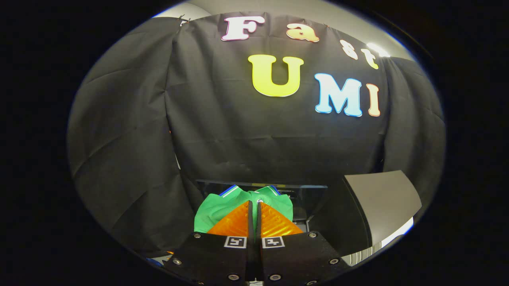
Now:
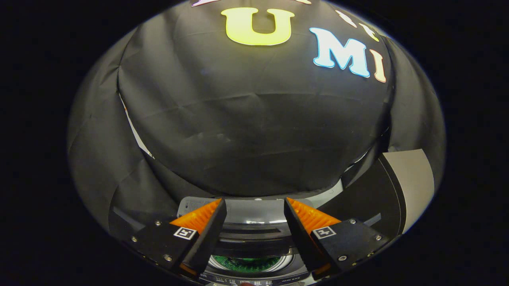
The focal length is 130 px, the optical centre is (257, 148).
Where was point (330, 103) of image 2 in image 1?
[327, 142]
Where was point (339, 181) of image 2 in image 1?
hidden
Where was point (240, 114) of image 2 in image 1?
[259, 150]
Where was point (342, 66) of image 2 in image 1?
[338, 110]
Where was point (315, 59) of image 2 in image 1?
[316, 107]
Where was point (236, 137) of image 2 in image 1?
[254, 168]
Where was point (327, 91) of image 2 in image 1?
[325, 133]
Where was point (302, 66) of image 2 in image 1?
[306, 113]
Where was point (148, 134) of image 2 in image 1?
[186, 156]
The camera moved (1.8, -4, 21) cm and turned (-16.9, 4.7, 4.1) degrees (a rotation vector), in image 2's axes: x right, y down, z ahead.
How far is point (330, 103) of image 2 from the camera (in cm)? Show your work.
In image 1: (327, 142)
Lens distortion: too large to triangulate
Depth by eye ≈ 57.2 cm
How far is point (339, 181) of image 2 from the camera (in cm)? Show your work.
In image 1: hidden, so can't triangulate
Depth by eye ≈ 113.6 cm
